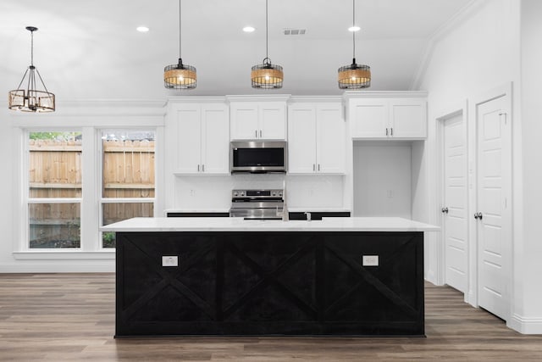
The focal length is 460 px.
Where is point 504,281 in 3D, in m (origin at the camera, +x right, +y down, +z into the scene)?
(1.95, 0.83, 3.85)

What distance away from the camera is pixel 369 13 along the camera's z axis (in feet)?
15.5

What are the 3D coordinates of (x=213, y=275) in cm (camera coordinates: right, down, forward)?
(-44, 73, 354)

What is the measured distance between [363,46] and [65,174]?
4.44 metres

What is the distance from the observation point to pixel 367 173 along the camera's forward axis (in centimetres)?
636

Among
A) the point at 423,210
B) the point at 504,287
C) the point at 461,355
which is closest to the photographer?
the point at 461,355

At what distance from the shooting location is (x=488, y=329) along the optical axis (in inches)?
146

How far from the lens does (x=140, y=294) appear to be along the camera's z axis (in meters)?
3.53

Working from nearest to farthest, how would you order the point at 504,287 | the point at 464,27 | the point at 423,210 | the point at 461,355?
1. the point at 461,355
2. the point at 504,287
3. the point at 464,27
4. the point at 423,210

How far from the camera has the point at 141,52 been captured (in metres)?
5.66

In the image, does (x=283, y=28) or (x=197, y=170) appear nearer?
(x=283, y=28)

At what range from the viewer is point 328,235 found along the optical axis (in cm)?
352

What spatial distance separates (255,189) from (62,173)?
9.08 ft

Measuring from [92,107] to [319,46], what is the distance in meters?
3.22

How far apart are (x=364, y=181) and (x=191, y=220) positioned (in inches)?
122

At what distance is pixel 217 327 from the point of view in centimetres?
355

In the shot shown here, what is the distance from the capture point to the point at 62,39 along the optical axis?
5.39m

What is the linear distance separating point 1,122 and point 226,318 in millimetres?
4810

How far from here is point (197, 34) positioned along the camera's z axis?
17.5 feet

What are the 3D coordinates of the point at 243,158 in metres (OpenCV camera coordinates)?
(-0.36, -0.30, 6.01)

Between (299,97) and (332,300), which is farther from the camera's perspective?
(299,97)

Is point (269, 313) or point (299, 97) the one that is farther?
point (299, 97)

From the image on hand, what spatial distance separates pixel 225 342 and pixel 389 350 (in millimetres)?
1188
